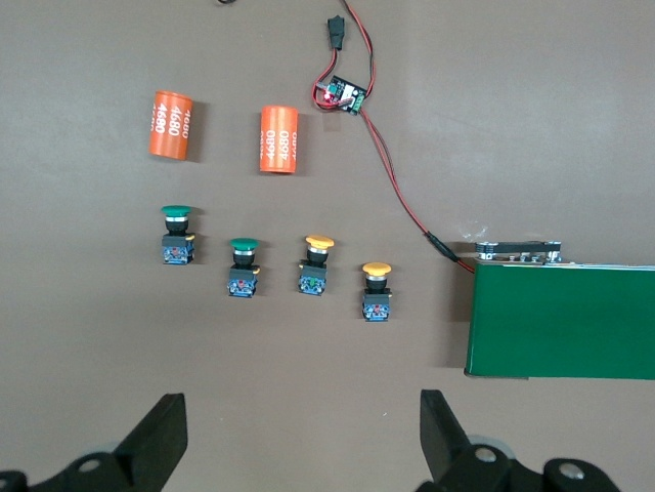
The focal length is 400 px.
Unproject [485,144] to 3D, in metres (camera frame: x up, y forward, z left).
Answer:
(0.145, 0.537, -0.211)

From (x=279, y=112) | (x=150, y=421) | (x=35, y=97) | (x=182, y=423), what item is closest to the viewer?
(x=150, y=421)

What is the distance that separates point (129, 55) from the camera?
52.1 centimetres

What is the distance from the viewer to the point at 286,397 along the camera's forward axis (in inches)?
23.53

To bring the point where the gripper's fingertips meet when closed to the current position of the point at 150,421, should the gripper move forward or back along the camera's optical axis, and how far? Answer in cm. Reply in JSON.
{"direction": "back", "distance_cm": 3.8}

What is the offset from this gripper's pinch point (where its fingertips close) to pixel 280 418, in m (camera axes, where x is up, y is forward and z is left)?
(-0.194, 0.439, 0.066)

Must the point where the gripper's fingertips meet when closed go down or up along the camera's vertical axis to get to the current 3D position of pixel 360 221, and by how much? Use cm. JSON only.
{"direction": "up", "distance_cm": 10.2}

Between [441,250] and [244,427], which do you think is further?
[244,427]

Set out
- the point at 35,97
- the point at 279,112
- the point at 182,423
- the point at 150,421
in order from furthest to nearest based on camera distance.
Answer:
the point at 35,97
the point at 279,112
the point at 182,423
the point at 150,421

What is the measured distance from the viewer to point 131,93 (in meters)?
0.529

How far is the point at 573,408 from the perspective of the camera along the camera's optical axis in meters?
0.600

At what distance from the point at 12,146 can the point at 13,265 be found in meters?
0.168

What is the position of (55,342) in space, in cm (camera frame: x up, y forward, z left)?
(-13.7, 58.4, 40.9)

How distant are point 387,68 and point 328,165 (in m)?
0.149

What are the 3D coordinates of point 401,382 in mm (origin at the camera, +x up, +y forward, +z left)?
(-199, 594, -107)

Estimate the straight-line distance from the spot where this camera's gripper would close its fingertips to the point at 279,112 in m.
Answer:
0.407

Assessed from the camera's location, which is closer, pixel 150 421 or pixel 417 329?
pixel 150 421

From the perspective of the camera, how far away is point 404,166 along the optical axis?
0.543 m

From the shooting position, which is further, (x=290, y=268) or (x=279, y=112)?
(x=290, y=268)

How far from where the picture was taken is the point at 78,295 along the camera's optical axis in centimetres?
57.2

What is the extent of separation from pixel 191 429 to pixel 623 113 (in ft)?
2.515

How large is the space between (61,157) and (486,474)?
0.631 m

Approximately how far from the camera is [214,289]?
0.572 meters

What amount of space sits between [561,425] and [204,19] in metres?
0.777

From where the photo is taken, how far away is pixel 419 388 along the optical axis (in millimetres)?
596

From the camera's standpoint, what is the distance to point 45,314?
57.7cm

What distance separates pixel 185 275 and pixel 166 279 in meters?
0.029
